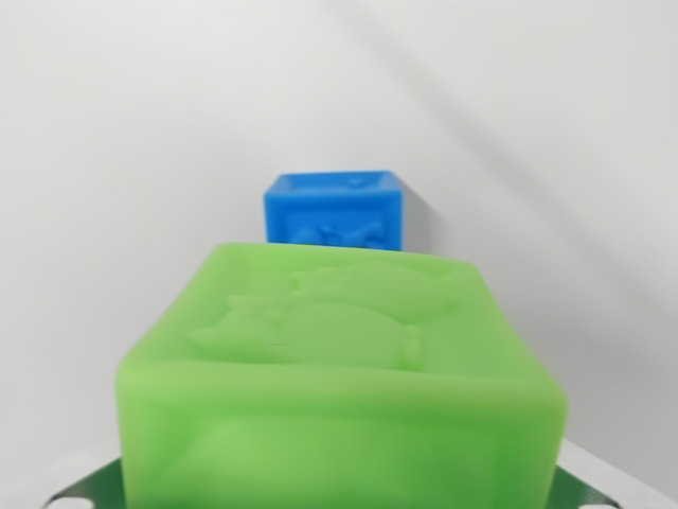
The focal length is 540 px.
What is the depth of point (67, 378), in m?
0.281
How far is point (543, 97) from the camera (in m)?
0.247
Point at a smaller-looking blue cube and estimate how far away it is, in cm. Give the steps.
Location: (346, 209)
Edges: (266, 210), (400, 210)
Apparent size = 400 - 266 = 134 px
Physical size: about 5.2 cm
Depth = focal length * physical size / apparent size = 540 * 5.2 / 134 = 21.0 cm
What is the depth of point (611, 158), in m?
0.255
